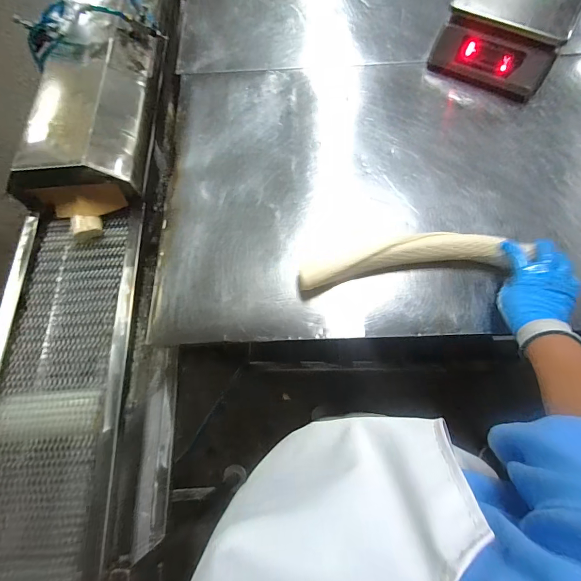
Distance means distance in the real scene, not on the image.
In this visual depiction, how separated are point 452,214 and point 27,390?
0.779 m

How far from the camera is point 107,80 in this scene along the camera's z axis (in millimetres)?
607

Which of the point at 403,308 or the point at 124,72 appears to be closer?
the point at 403,308

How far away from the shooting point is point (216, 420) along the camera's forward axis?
4.208ft

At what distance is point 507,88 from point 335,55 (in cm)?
36.7

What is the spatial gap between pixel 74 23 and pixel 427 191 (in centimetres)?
72.5

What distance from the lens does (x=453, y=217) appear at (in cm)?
60.2

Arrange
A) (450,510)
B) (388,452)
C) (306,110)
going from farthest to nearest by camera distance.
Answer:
1. (306,110)
2. (388,452)
3. (450,510)

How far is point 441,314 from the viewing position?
1.828 ft

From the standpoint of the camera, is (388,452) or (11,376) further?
(11,376)

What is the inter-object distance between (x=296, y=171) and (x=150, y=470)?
0.602 metres

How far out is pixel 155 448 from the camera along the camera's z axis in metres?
0.647

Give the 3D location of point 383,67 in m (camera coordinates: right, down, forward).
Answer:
(0.201, -0.483, 0.713)

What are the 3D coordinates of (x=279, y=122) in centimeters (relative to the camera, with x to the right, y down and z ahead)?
(-2.2, -34.5, 68.9)

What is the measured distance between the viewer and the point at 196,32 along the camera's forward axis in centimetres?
77.9

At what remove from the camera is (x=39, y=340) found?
0.628 meters

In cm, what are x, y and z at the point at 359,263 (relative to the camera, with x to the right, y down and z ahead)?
(10.9, -4.5, 54.8)

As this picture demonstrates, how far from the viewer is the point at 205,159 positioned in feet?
2.197

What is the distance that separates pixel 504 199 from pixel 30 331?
33.76 inches

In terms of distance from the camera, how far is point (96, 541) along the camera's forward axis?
1.553ft

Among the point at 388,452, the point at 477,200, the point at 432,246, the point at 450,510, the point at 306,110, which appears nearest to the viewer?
the point at 450,510

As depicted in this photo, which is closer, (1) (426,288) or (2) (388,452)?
(2) (388,452)

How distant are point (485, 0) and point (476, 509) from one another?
36.44 inches
